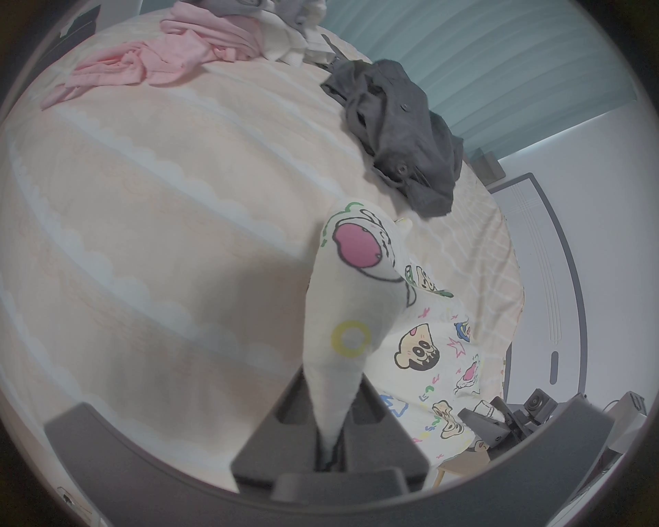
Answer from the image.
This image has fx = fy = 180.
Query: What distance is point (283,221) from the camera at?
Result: 12.9 cm
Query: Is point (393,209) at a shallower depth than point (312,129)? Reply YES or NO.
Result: NO
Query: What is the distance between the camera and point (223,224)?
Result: 10.4 cm
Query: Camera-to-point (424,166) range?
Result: 17.1 cm
